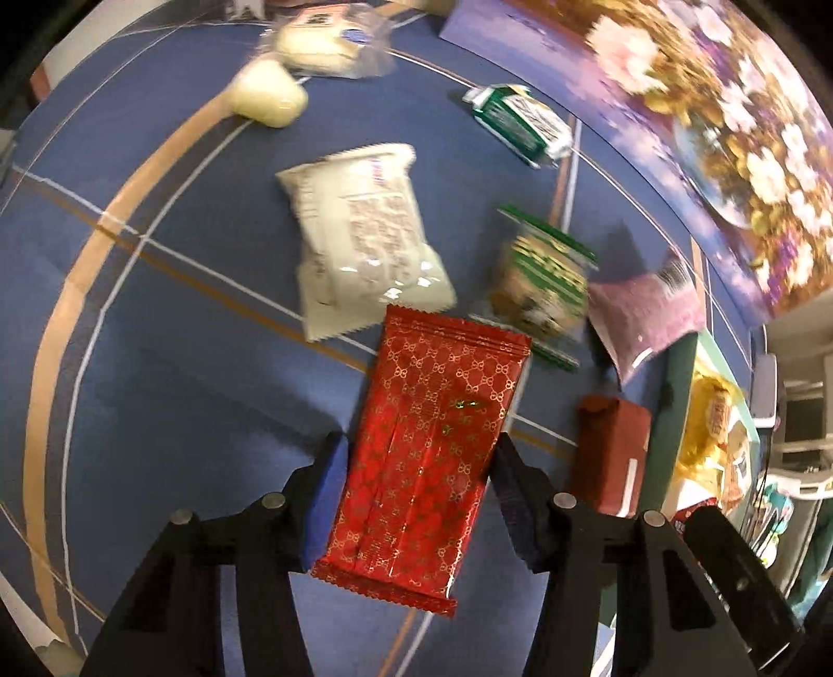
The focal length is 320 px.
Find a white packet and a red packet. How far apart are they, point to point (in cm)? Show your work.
White packet: at (368, 257), depth ~ 12.3 cm
Red packet: at (443, 379), depth ~ 12.4 cm
Offset across the image ~ 5.7 cm
Depth offset = 12.4 - 12.3 = 0.1 cm
Total distance = sqrt(offset across the image**2 + depth offset**2) = sqrt(5.7**2 + 0.1**2) = 5.7 cm
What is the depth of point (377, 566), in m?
0.107
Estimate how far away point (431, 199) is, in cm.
15.4
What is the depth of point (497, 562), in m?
0.136
